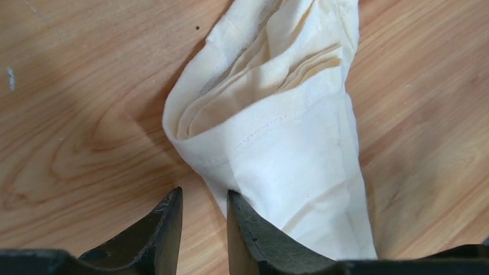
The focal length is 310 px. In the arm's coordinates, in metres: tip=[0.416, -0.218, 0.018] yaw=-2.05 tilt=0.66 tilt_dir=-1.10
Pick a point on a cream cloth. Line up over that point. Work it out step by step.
Cream cloth: at (260, 123)
Where the gripper would land: (196, 188)
Offset right in the picture ≈ 0.020 m
Offset up in the picture ≈ 0.037 m
Picture right, in the arm's axes = (cos(yaw), sin(yaw)) = (cos(-2.05), sin(-2.05)) = (-0.461, -0.887)
Picture up, in the arm's axes = (-sin(yaw), cos(yaw)) = (0.887, -0.461)
Move = offset right × picture right + offset up × picture up = 0.020 × (-0.461, -0.887) + 0.037 × (0.887, -0.461) = (0.024, -0.035) m
Goal = tip + move = (0.416, -0.218) + (0.024, -0.035) = (0.440, -0.253) m
Distance to move = √(0.024² + (-0.035)²) = 0.042 m
Lined up before the move (within 0.02 m)? 0.042 ≥ 0.02, so no
